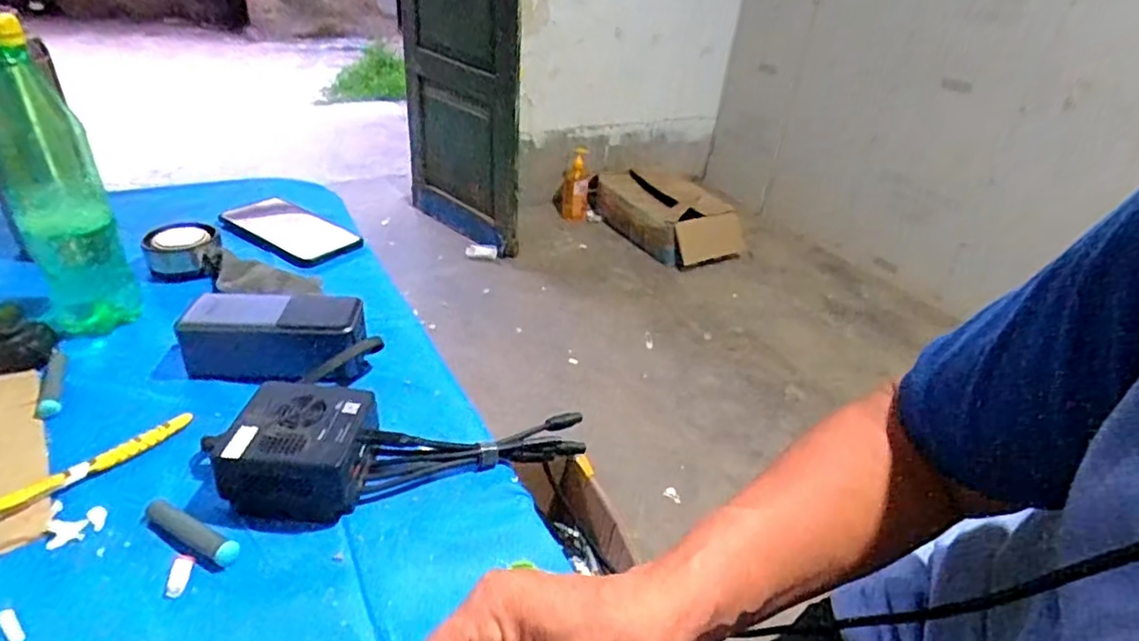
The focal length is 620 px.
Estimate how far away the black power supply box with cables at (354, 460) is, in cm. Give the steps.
Endpoints: (231, 424), (582, 453)
Actual size ≈ 24.8 cm
Size in the image = √((582 - 231)² + (453 - 424)²) = 352 px
Distance = focal length × actual size / size in the image = 620 × 24.8 / 352 = 43.7 cm
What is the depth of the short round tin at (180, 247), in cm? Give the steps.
Endpoints: (140, 246), (220, 246)
Actual size ≈ 8.0 cm
Size in the image = 220 - 140 = 80 px
Distance = focal length × actual size / size in the image = 620 × 8.0 / 80 = 62.0 cm
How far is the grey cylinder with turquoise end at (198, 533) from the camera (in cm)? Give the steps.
Endpoints: (146, 508), (235, 560)
Actual size ≈ 6.0 cm
Size in the image = √((235 - 146)² + (560 - 508)²) = 103 px
Distance = focal length × actual size / size in the image = 620 × 6.0 / 103 = 36.1 cm
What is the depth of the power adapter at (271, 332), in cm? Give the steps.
Endpoints: (175, 337), (366, 337)
Actual size ≈ 15.7 cm
Size in the image = 366 - 175 = 191 px
Distance = focal length × actual size / size in the image = 620 × 15.7 / 191 = 51.0 cm
